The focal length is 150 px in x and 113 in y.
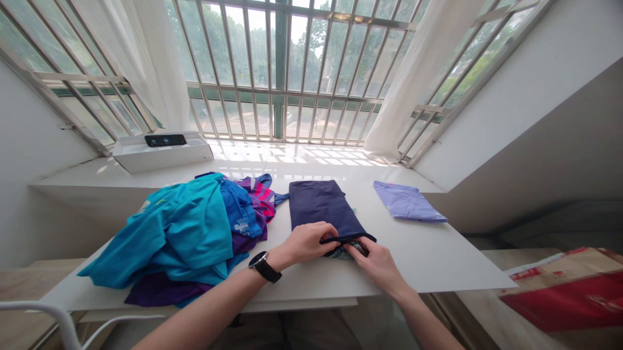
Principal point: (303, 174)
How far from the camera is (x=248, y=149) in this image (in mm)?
1252

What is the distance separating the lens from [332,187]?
1.870 ft

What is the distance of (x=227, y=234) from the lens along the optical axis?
323 millimetres

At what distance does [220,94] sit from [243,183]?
83.7 centimetres

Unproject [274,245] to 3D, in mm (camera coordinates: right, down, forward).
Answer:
(-70, 227, 363)

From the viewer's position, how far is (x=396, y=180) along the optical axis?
109.0 centimetres

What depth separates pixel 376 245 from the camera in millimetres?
315

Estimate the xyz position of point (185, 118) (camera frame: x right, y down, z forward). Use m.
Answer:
(-0.733, -0.463, 0.938)

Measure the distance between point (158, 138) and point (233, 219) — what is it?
33.60 inches

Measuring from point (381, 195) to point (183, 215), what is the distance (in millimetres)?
595

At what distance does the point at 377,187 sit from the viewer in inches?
23.74

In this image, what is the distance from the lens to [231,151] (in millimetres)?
1252

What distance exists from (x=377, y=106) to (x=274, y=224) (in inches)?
45.69

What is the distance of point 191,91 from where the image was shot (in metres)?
0.949

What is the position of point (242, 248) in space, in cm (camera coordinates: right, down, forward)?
(-13.5, 21.6, 33.2)

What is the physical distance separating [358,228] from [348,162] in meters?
0.645

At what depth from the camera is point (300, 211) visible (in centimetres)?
45.2
